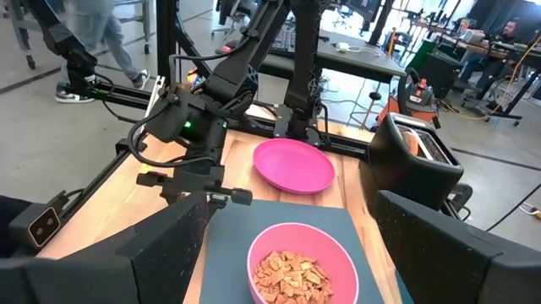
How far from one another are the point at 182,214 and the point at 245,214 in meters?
0.440

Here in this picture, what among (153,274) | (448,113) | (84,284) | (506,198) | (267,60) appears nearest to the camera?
(84,284)

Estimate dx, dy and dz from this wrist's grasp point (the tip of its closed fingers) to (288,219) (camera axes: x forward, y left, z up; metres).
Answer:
(0.414, -0.030, -0.107)

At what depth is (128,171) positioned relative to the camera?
542mm

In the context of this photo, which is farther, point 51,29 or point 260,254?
point 51,29

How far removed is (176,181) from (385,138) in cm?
46.1

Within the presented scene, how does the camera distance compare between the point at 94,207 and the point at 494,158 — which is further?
the point at 494,158

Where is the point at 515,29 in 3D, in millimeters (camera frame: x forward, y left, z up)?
(3442, -3144, 1590)

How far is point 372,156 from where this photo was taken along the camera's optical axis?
2.152ft

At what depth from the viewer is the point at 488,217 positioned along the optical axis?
6.722ft

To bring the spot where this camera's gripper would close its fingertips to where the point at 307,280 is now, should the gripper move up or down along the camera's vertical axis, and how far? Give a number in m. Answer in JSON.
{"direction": "down", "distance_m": 0.159}

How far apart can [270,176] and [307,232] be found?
0.212 metres

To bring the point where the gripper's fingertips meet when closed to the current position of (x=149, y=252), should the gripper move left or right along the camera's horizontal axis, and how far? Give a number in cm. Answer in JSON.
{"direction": "left", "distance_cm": 3.8}

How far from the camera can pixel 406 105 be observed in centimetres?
240.3

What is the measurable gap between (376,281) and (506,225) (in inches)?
89.86

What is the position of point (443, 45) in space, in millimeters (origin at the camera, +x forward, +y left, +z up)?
(3794, -2466, 1531)

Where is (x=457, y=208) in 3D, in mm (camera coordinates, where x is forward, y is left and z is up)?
(676, -475, -134)

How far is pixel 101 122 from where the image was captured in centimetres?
196.0

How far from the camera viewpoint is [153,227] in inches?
2.85

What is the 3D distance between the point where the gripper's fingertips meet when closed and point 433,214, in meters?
0.048

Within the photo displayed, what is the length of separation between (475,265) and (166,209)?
0.272 ft

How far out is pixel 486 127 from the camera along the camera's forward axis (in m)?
3.631

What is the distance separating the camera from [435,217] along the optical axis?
0.079m

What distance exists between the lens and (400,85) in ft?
8.219

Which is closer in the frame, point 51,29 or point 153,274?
point 153,274

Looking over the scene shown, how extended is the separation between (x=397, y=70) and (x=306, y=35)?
2.338 ft

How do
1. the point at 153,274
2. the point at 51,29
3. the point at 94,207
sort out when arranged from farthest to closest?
the point at 51,29 → the point at 94,207 → the point at 153,274
